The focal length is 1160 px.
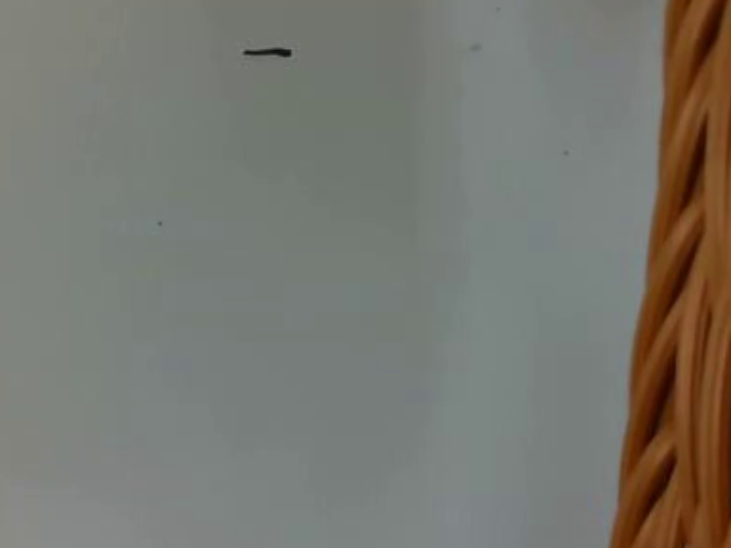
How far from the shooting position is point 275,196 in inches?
13.63

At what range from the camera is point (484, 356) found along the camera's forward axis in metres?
0.386

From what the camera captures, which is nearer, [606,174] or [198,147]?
[198,147]

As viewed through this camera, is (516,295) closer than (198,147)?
No

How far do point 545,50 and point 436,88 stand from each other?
0.040 metres

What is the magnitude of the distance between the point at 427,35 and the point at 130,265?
0.377 feet

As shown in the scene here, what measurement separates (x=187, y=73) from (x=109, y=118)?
2.6 cm

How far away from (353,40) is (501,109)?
56mm

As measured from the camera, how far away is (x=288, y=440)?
358 millimetres

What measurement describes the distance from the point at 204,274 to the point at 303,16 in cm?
8.0

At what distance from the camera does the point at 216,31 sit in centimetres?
33.2

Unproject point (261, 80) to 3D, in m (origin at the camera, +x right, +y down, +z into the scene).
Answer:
(-0.030, -0.056, 0.339)

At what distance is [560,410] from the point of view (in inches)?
15.82

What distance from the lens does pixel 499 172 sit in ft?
1.244

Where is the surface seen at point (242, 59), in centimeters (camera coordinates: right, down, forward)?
(-3.5, -6.1, 33.6)

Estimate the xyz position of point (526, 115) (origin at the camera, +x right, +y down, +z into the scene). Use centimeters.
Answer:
(5.1, -5.1, 38.1)

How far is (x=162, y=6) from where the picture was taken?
1.064 feet

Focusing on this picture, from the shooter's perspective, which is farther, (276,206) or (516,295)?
(516,295)

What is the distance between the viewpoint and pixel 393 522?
379 mm

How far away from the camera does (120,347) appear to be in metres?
0.331

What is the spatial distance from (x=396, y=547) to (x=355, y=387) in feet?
0.189
